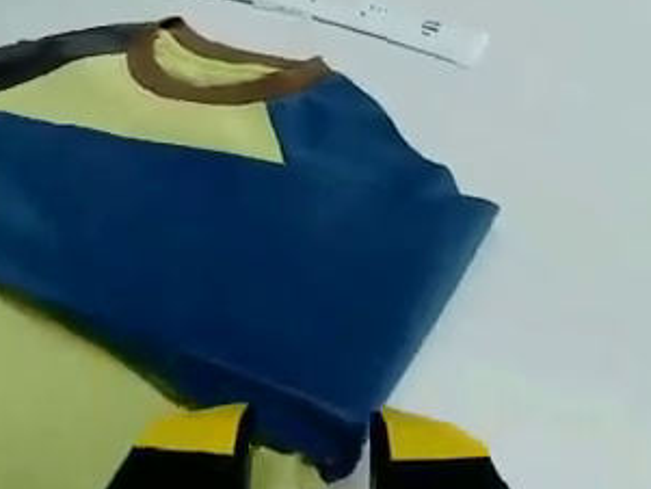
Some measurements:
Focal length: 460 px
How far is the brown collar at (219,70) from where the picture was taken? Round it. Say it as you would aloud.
twenty-five centimetres

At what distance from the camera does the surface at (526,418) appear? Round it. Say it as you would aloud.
fourteen centimetres

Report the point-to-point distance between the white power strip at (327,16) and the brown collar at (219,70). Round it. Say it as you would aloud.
ten centimetres

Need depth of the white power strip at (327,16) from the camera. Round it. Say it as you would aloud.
thirty centimetres

